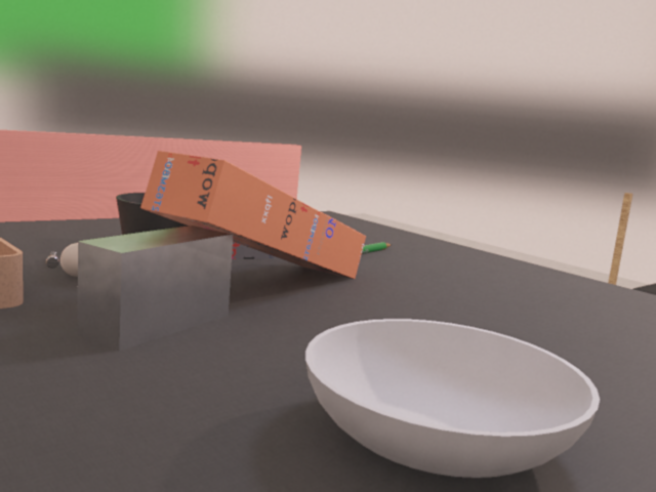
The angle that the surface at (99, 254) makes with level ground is 90°.
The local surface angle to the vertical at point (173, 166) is 19°.
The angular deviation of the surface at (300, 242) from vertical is 0°.
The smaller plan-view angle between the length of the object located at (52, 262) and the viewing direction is 23°.
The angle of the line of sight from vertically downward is 79°.
